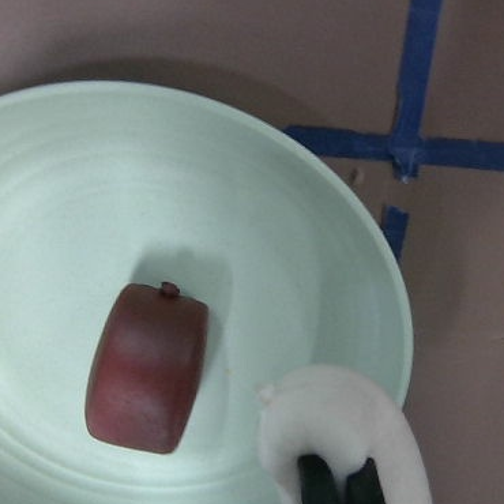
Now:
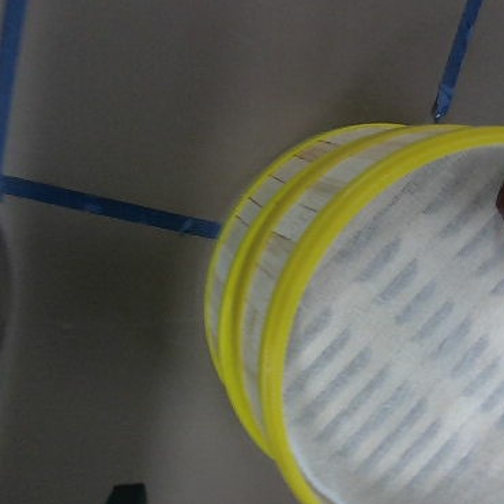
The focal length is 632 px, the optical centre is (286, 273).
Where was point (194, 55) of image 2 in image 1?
out of view
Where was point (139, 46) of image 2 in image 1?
out of view
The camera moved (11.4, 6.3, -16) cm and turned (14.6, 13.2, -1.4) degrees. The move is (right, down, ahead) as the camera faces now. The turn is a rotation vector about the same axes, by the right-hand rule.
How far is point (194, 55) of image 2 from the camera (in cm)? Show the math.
Match in image 1: out of view, so can't triangulate
Estimated depth ≈ 38.3 cm
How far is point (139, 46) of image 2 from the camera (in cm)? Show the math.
Match in image 1: out of view, so can't triangulate
Estimated depth ≈ 37.6 cm
